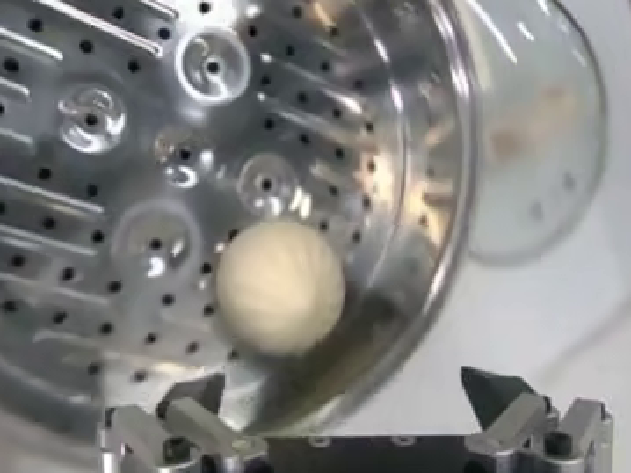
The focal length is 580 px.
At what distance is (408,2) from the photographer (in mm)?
314

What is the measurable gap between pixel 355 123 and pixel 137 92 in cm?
13.3

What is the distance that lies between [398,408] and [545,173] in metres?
0.29

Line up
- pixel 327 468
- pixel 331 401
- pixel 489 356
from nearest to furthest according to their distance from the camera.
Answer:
1. pixel 327 468
2. pixel 331 401
3. pixel 489 356

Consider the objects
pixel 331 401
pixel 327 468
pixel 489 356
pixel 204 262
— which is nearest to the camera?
pixel 327 468

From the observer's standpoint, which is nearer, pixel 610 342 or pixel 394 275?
pixel 394 275

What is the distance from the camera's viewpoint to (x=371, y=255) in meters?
0.36

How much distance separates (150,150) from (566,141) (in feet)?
1.59

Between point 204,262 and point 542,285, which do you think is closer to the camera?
point 204,262

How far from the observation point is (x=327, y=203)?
1.158 feet

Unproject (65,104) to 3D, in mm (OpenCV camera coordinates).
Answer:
(-126, -66, 294)

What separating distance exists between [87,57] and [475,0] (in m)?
0.41

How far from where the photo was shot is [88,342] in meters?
0.31

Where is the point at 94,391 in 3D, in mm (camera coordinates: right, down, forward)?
(-119, 83, 311)

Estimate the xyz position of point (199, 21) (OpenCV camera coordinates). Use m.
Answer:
(-0.063, -0.117, 0.320)

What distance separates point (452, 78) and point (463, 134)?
0.101 ft

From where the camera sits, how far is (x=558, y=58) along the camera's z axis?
2.017 ft

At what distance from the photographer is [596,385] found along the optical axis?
589mm

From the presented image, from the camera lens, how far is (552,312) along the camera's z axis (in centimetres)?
64.3

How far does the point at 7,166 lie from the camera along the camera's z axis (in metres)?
0.29

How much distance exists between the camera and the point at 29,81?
0.939 ft

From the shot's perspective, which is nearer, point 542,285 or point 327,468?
point 327,468

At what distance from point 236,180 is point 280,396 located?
12.3cm
